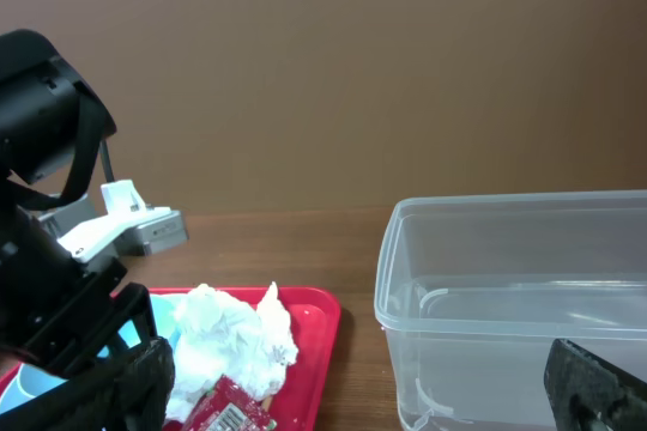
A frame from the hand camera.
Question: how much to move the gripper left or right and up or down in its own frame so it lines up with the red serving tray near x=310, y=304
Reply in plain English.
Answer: Go 5.4 cm left and 18.8 cm down.

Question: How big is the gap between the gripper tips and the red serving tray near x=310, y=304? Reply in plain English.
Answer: About 32.9 cm.

